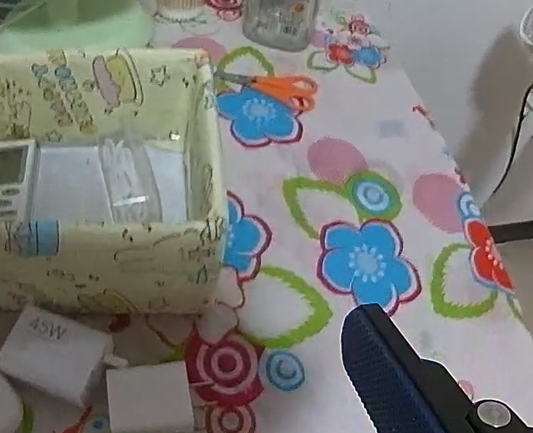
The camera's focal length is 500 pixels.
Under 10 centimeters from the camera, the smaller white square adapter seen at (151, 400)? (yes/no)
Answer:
no
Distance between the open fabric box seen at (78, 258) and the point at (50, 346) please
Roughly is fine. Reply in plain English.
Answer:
Close to 6 centimeters.
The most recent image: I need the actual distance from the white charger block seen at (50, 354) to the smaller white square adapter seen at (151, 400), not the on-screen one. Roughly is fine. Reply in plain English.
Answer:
Somewhere around 6 centimeters.
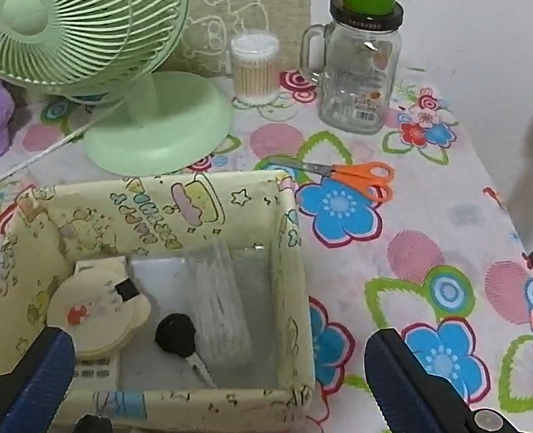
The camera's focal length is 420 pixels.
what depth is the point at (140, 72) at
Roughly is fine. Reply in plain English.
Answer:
It's roughly 31 centimeters from the lens.
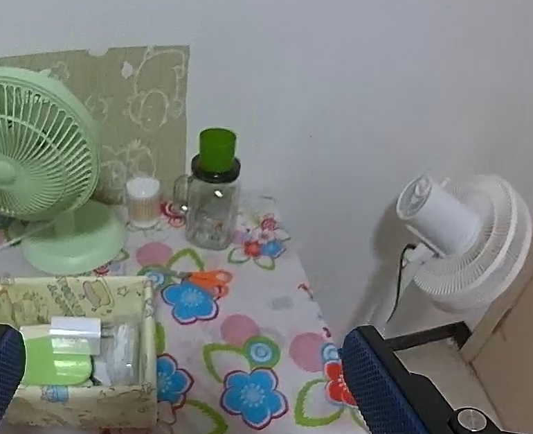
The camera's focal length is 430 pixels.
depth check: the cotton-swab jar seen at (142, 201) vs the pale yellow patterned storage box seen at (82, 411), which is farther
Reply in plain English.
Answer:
The cotton-swab jar, by depth.
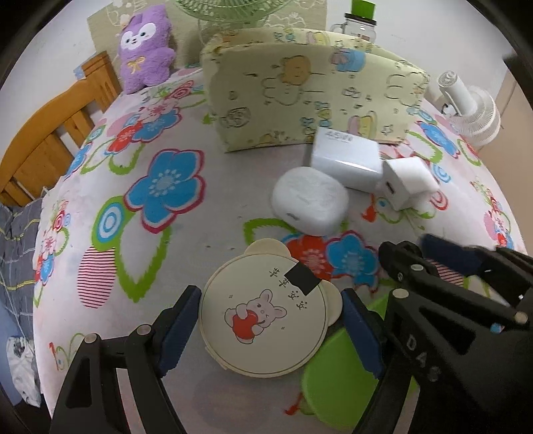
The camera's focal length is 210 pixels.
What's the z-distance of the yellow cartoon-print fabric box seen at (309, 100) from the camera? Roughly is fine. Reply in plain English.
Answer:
The depth is 13 centimeters.
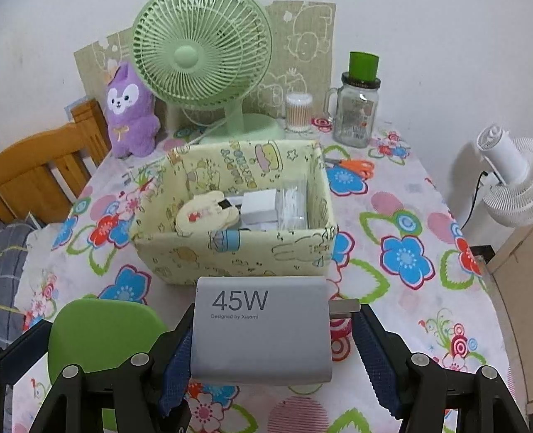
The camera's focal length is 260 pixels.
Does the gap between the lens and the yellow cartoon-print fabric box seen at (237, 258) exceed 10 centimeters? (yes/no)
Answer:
yes
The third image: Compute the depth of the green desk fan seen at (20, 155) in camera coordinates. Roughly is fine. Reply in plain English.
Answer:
Roughly 40 centimeters.
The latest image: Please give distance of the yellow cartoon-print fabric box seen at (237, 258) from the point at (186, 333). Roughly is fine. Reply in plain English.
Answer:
About 14 centimeters apart.
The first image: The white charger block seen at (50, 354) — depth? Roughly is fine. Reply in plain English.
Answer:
It's roughly 25 centimeters from the lens.
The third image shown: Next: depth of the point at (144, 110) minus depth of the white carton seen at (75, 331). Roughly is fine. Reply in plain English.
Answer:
Depth difference is 24 centimeters.
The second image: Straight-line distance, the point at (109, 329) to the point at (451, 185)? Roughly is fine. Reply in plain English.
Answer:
~34 centimeters
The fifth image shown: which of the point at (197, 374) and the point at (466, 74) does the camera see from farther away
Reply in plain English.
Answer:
The point at (466, 74), I'd say.
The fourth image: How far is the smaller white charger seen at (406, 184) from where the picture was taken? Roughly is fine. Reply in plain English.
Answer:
That's 13 centimeters.
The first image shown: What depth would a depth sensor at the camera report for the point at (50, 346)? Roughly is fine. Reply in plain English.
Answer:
It's about 26 centimeters away.
